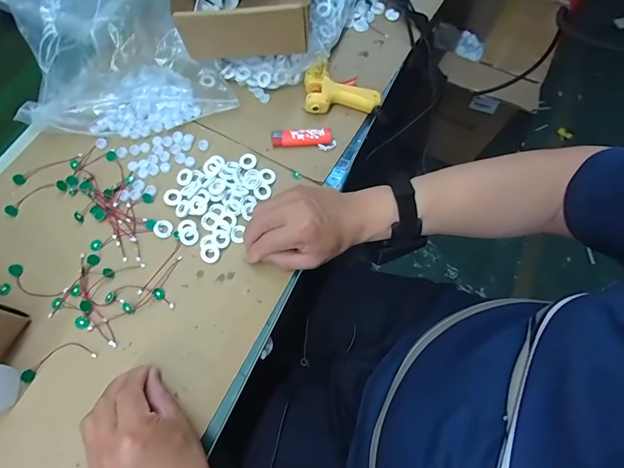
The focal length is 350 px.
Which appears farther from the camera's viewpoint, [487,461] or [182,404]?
[182,404]

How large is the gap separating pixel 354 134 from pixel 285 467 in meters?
0.482

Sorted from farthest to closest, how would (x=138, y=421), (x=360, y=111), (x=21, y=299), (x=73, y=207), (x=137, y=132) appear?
(x=360, y=111)
(x=137, y=132)
(x=73, y=207)
(x=21, y=299)
(x=138, y=421)

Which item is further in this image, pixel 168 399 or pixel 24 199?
pixel 24 199

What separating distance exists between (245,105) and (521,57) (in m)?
1.060

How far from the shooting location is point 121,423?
11.02 inches

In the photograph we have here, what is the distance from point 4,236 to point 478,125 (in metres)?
1.243

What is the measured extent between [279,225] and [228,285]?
100 millimetres

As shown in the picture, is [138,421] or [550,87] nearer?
[138,421]

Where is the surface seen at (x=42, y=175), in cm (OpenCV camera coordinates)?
(-36.6, -8.0, 43.7)

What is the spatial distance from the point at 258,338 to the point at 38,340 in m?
0.248

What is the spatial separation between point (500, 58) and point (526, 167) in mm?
1004

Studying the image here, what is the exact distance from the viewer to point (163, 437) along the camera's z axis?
287 mm

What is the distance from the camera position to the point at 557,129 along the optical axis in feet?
4.992

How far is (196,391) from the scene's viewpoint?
0.357 meters

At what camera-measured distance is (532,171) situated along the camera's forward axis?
41.5 centimetres

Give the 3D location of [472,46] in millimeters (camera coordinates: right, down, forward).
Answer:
(529, -628, 1290)

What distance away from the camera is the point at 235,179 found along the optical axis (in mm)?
454

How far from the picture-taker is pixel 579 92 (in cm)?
162.3

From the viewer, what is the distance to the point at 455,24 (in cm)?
129.3

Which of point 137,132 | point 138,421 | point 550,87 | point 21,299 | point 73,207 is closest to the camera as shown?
point 138,421

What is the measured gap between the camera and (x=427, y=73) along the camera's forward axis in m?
0.592

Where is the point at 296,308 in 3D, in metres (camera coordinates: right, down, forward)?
(-0.027, 0.119, 0.545)
